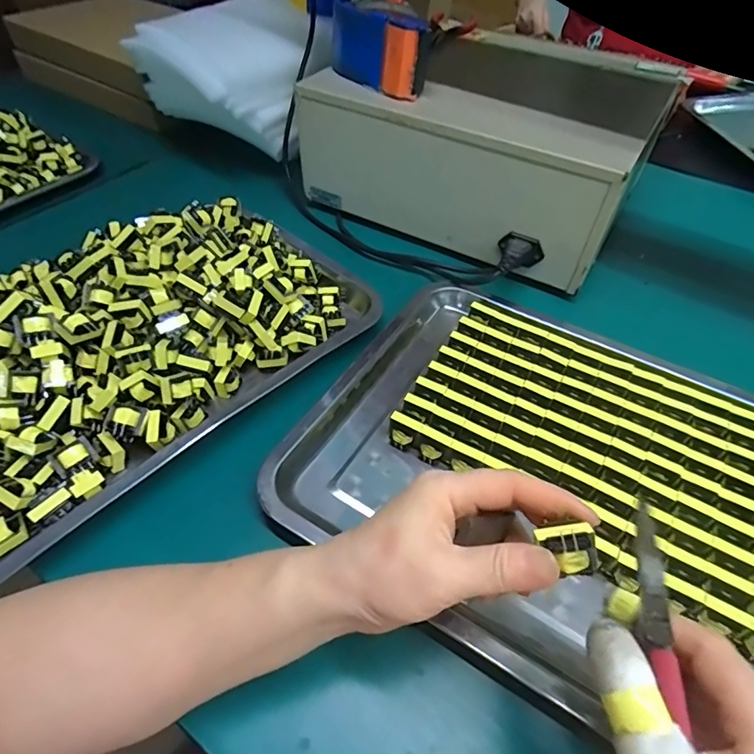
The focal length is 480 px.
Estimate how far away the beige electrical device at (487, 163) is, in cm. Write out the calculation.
Endpoints: (302, 79), (626, 195)
True size ≈ 39.8 cm
Apparent size = √((626 - 302)² + (195 - 79)²) = 344 px
Distance = focal length × true size / apparent size = 480 × 39.8 / 344 = 55.5 cm
